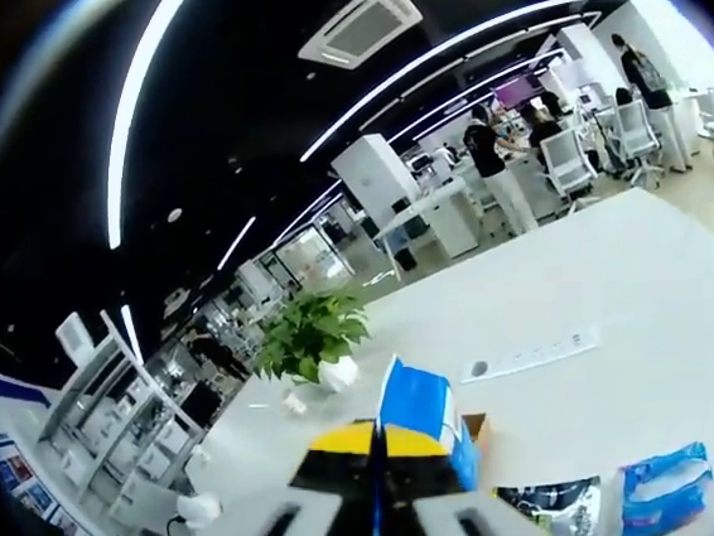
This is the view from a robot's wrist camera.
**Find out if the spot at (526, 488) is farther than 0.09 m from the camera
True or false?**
true

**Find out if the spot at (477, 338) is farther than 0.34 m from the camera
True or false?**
true

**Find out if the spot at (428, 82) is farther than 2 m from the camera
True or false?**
true

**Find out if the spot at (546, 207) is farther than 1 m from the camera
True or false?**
true

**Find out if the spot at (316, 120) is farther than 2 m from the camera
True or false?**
true

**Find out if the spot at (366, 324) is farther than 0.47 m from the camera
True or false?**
true

